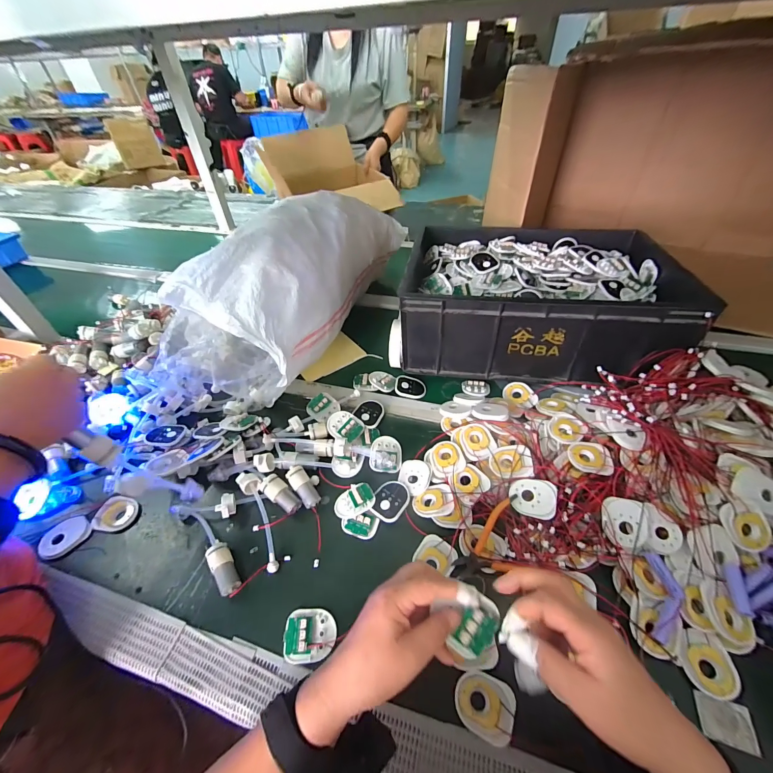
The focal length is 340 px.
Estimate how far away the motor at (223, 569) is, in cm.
43.8
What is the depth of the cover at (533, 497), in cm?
45.3
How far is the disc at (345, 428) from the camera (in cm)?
56.4
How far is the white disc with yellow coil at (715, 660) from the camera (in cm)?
35.9
